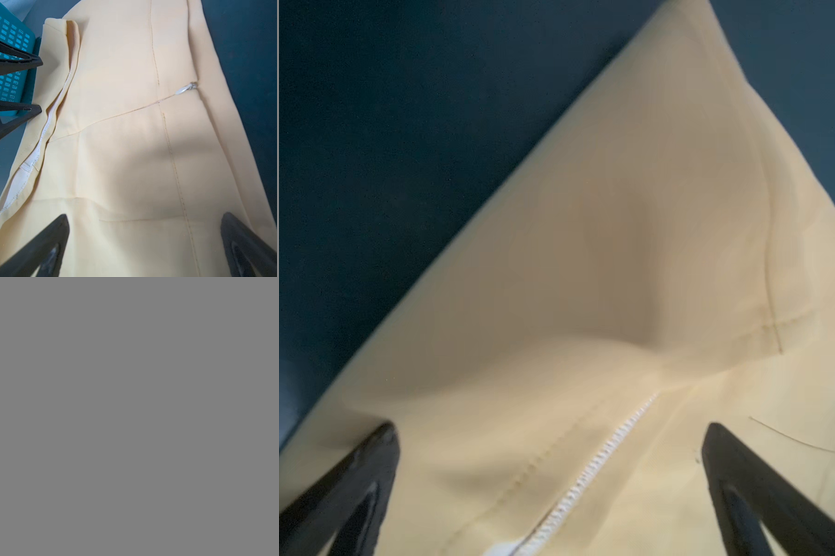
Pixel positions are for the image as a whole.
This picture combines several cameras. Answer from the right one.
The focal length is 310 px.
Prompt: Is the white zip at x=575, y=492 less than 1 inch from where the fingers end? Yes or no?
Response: no

